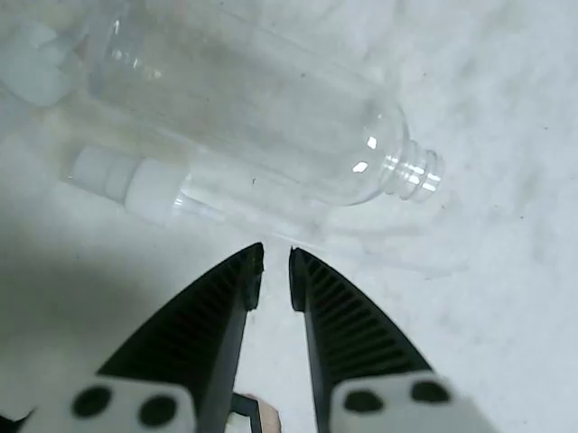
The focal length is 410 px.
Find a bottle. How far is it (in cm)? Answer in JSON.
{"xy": [209, 78], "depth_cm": 15.6}
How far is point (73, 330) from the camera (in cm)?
18.7
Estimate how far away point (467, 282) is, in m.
0.19
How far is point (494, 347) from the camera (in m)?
0.20
